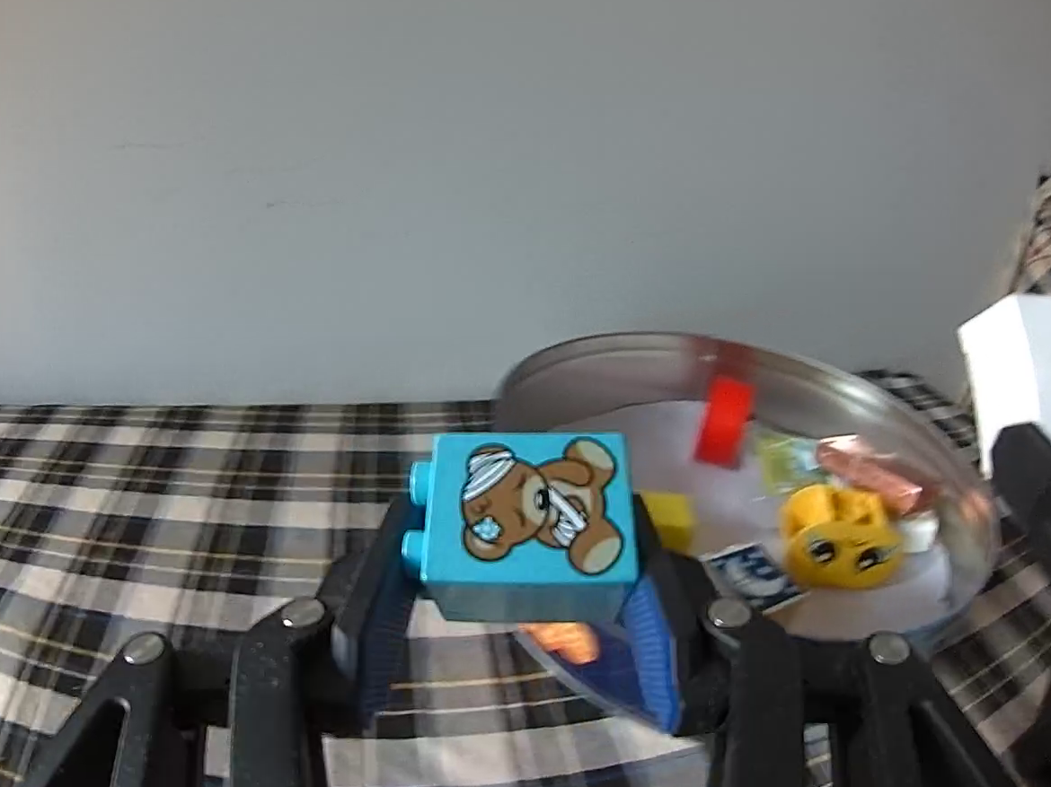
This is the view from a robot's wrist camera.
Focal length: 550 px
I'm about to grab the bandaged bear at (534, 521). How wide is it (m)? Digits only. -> 0.038
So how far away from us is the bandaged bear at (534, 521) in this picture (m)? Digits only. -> 0.094
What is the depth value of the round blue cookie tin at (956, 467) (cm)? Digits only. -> 22.8
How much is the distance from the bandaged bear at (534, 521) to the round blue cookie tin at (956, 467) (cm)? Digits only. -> 27.4
